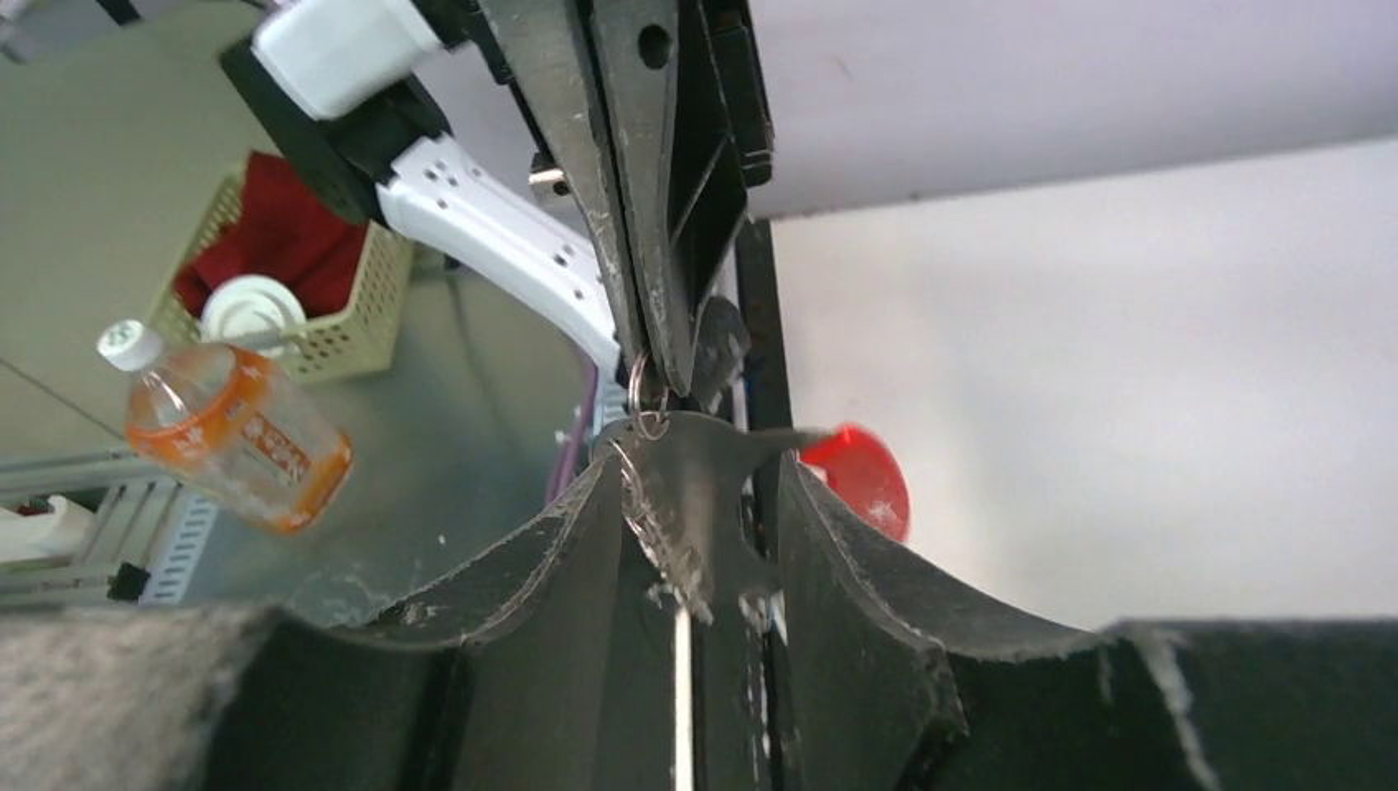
Could you tell me the width of the bottle? Roughly is fine.
98 mm

How long does the bottle measure from end to end? Roughly is fine.
193 mm

Is it the basket or the bottle that's farther from the camera?
the basket

